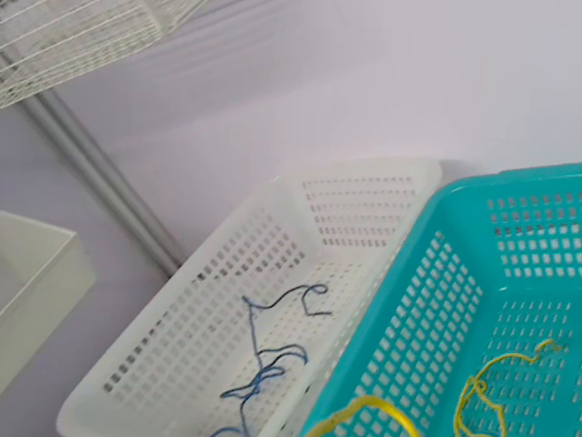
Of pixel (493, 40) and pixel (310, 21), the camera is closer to pixel (493, 40).
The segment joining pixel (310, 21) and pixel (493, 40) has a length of 7.0 inches.
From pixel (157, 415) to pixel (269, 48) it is 14.1 inches.
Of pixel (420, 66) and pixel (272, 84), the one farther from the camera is pixel (272, 84).
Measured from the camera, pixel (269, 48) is 25.5 inches away.
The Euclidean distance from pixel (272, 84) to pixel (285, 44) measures 1.9 inches.
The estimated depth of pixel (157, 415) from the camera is 25.0 inches.
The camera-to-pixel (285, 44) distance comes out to 25.1 inches.
